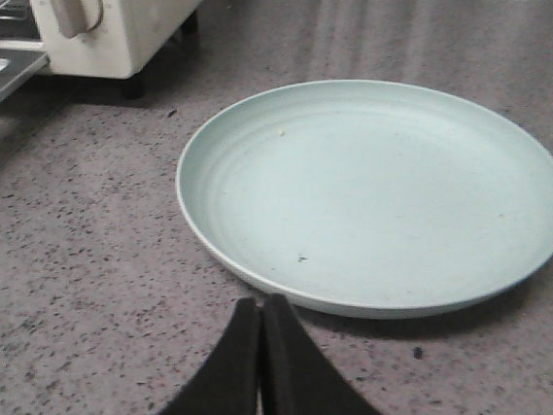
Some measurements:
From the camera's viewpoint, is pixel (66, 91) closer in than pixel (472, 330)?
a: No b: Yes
a
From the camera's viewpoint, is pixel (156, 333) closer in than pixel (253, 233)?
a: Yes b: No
a
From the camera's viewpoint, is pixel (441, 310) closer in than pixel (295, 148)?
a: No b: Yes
b
